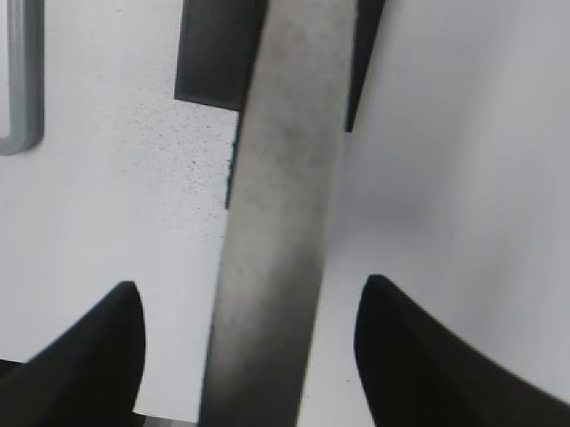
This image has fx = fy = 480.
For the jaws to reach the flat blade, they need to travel 0.2 inches right, 1.5 inches up and 1.1 inches back.
